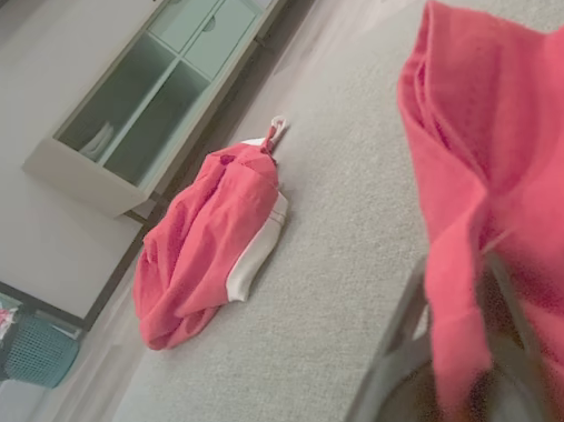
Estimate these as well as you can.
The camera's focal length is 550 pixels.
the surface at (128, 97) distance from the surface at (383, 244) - 215 cm
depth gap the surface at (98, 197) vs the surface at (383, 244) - 209 cm
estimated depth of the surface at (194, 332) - 38 cm
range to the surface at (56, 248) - 238 cm
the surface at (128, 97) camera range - 227 cm
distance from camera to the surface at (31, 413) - 234 cm
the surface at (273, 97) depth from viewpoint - 226 cm
